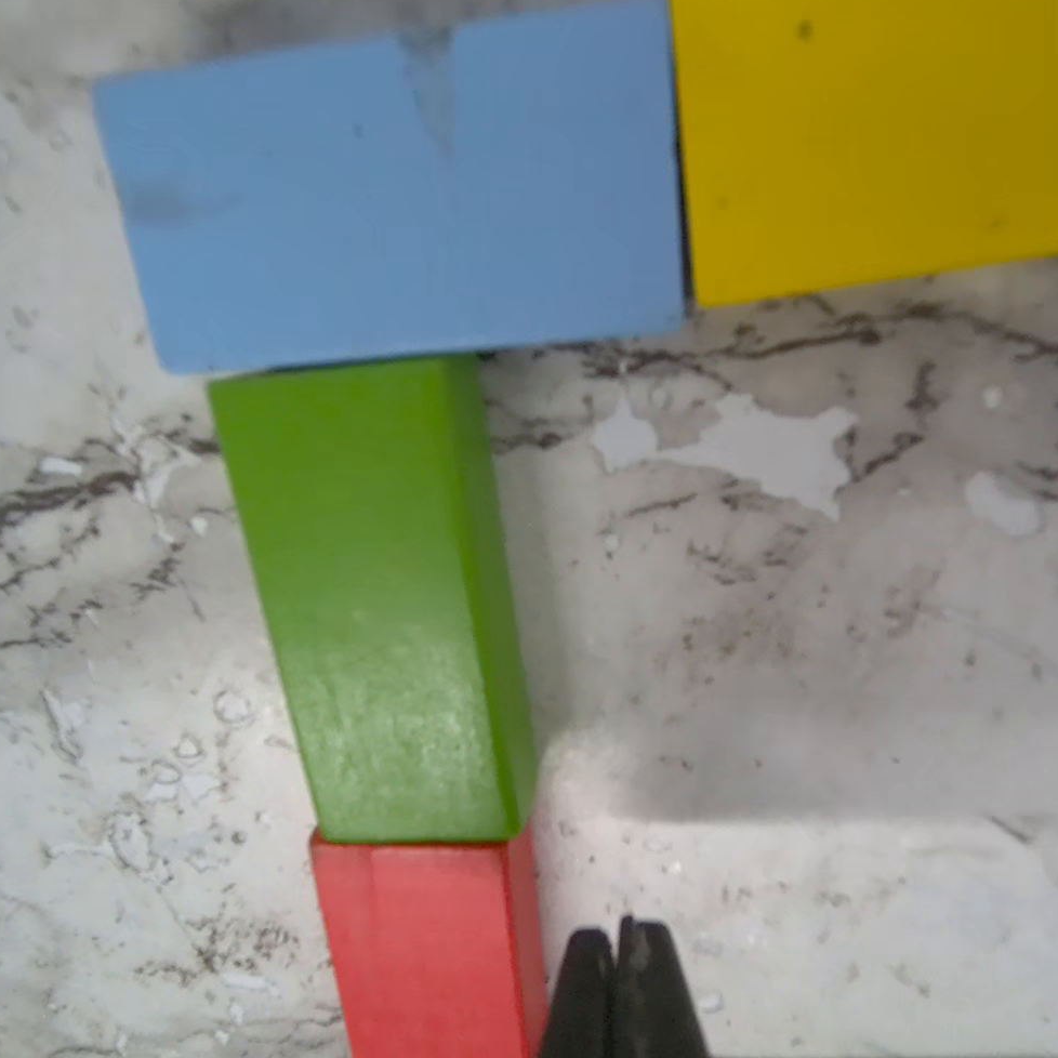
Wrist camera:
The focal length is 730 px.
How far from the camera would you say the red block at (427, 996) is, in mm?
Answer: approximately 110 millimeters
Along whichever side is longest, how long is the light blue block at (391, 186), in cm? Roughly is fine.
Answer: approximately 6 centimeters
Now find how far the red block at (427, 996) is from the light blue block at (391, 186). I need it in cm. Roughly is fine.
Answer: approximately 10 centimeters
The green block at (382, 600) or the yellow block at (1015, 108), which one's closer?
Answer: the yellow block
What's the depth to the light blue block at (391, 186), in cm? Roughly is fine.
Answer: approximately 7 centimeters
